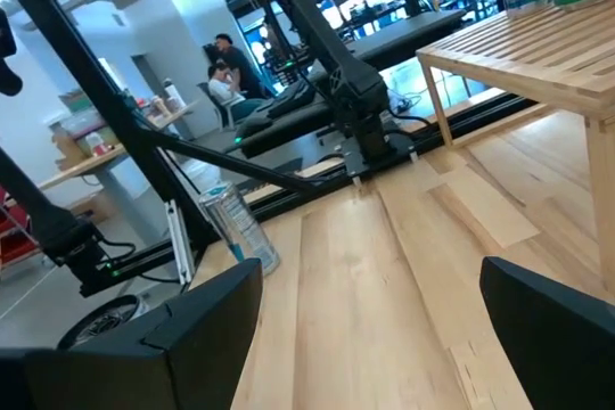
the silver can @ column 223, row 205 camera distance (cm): 46.2
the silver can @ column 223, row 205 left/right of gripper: left
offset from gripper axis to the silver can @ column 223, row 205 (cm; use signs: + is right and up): -15.7, -10.5
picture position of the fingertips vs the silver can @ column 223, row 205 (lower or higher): lower
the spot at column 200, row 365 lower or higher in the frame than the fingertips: lower
